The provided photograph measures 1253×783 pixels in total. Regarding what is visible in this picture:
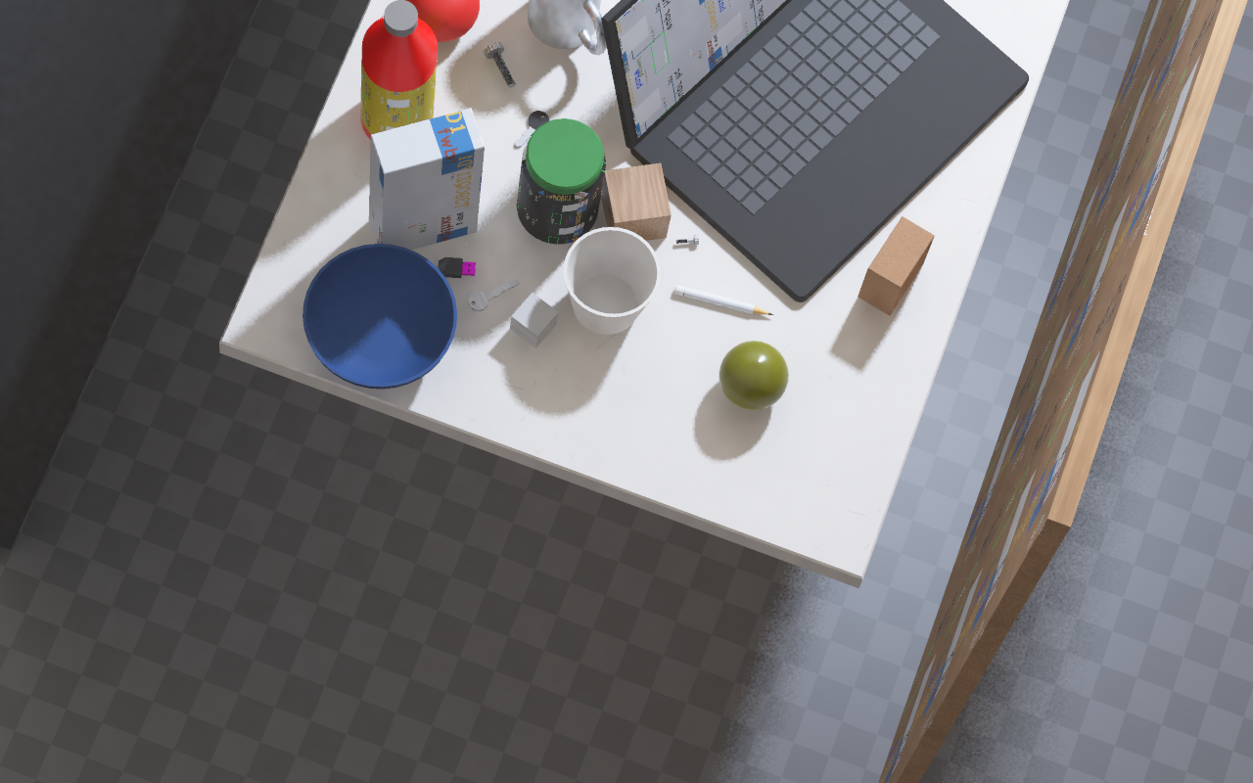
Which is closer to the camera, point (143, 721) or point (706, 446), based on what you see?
point (706, 446)

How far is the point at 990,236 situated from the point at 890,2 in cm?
95.0

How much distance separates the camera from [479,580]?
165.24 inches

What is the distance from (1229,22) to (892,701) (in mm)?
1250

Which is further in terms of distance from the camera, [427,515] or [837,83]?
[427,515]

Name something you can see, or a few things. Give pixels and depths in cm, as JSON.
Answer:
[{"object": "pen", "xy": [719, 300], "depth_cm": 336.9}, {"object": "cube", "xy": [533, 320], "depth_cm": 332.4}]

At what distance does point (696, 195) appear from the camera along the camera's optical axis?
3401mm

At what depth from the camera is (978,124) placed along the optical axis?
3448 millimetres

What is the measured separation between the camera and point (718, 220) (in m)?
3.393

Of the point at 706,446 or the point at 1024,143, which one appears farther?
the point at 1024,143

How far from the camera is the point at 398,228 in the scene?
10.873 feet

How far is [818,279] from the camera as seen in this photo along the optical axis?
338.0cm

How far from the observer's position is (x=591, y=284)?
337.0 cm

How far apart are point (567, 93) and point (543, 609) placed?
92.0cm

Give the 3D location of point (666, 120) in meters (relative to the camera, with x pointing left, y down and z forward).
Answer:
(-0.037, -0.254, 3.425)

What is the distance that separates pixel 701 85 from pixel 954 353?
3.237 ft

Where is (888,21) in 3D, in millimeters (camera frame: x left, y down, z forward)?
(-250, -353, 3479)

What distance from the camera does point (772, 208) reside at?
3402 mm
